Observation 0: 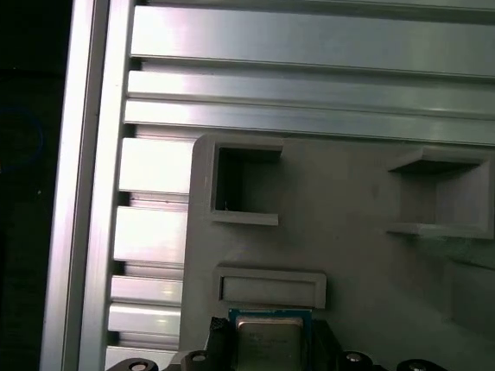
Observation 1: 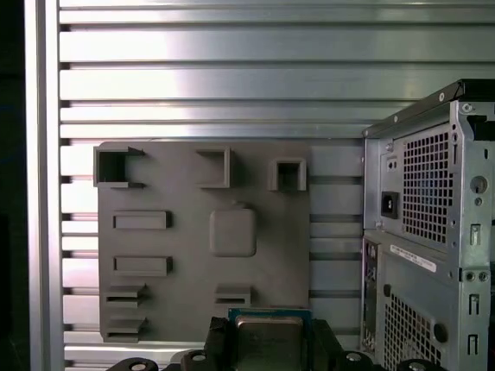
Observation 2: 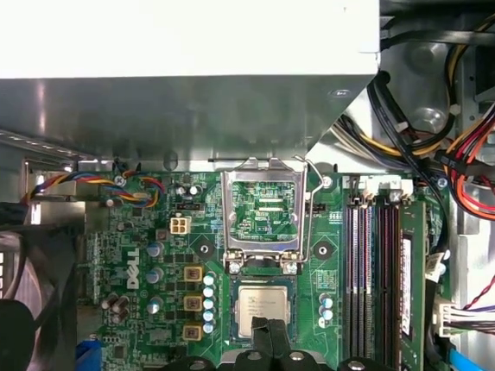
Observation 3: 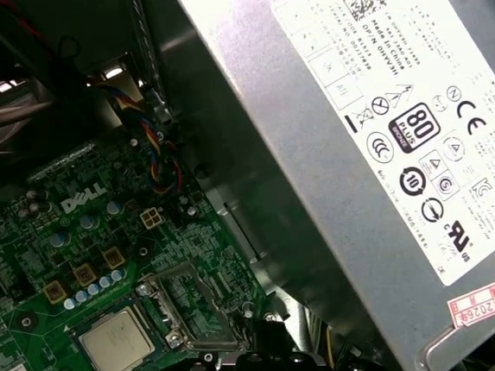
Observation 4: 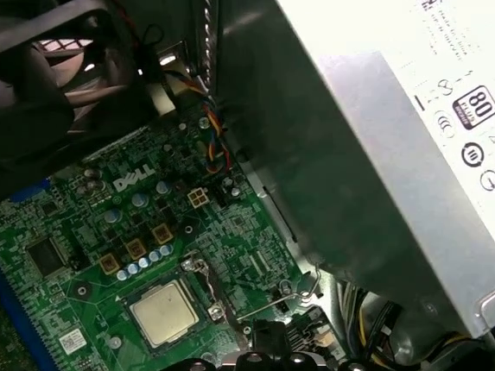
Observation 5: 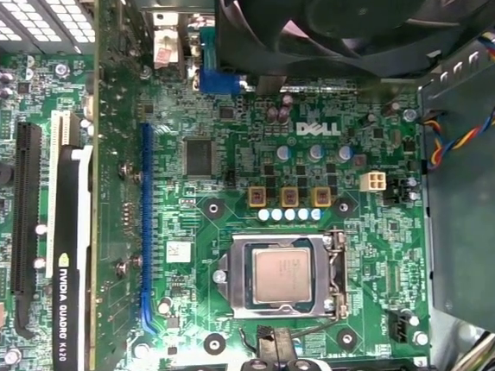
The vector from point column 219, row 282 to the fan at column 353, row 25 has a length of 138 mm.
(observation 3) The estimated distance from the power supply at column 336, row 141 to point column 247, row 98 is 23 mm.
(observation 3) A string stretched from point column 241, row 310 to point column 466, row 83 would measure 171 mm.
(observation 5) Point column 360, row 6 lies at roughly 104 mm from the camera.
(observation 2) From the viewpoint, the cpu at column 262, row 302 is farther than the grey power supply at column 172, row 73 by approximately 129 mm.
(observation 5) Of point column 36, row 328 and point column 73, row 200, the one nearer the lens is point column 73, row 200.
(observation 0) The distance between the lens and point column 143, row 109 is 201 mm.
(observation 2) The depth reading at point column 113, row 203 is 222 mm.
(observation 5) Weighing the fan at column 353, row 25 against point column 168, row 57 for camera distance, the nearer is the fan at column 353, row 25.
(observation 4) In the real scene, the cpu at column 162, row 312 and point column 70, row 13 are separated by 172 mm, point to point.
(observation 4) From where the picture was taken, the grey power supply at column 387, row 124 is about 89 mm away.
